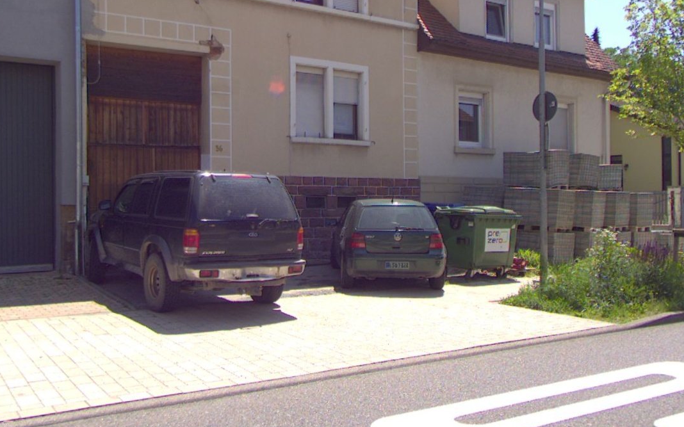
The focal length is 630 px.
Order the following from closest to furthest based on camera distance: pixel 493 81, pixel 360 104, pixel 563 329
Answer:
pixel 563 329 → pixel 360 104 → pixel 493 81

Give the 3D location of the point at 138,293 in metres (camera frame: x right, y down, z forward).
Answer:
(-3.02, 1.14, 9.05)

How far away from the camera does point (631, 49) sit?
456 inches

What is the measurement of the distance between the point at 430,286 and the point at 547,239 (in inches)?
180

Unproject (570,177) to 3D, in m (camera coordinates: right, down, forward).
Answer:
(5.34, -0.85, 15.89)

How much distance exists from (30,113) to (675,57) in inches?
434

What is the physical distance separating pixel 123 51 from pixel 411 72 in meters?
7.18

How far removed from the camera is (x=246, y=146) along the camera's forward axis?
510 inches

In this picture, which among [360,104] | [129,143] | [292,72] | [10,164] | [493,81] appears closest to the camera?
[10,164]

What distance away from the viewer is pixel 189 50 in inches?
492

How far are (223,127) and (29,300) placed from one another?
18.9 ft

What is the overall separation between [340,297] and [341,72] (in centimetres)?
704

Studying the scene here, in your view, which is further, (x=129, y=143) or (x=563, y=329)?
(x=129, y=143)

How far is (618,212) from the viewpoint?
15.8 meters

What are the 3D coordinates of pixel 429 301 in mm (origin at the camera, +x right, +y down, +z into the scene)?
(1193, 1182, 9127)

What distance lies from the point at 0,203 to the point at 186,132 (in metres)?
3.86

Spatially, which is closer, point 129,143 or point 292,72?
point 129,143

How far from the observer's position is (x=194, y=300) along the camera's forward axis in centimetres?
842

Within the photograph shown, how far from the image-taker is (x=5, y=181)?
10.5 metres

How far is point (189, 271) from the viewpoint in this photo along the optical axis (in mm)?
7250

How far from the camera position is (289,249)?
26.3 ft

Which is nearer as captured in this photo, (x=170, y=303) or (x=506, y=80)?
(x=170, y=303)

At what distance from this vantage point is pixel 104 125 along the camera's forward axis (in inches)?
453
